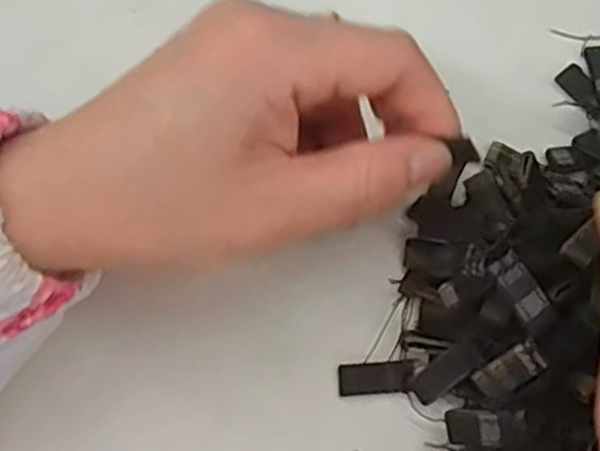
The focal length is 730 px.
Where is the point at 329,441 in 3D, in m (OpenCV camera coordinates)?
(0.010, 0.066, 0.236)

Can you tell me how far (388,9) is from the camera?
0.26m

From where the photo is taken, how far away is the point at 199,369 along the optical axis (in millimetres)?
244

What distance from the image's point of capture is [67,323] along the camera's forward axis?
24.4cm

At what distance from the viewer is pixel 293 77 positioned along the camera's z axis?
0.18 m

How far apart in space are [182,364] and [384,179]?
0.313ft

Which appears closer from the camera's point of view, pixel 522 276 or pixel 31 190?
pixel 31 190

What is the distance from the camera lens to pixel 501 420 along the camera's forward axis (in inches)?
8.41

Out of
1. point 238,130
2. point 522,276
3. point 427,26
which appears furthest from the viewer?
point 427,26

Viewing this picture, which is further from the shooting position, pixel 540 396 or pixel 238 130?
pixel 540 396

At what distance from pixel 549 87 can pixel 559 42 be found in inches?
0.79

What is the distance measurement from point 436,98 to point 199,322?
10.7 cm

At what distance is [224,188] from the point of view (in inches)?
7.29

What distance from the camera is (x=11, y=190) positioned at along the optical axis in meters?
0.19

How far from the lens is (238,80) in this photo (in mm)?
178

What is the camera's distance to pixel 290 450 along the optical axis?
238 millimetres

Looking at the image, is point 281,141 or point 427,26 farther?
point 427,26

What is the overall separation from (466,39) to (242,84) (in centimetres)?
11.9

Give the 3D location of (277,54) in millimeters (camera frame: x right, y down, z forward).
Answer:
(-5, -42, 179)

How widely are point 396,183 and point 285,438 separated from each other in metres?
0.09

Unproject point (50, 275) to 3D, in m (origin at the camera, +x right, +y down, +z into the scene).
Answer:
(-0.062, 0.012, 0.196)

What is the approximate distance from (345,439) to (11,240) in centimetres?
11.5

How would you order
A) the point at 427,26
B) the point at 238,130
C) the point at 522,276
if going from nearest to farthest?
the point at 238,130 < the point at 522,276 < the point at 427,26
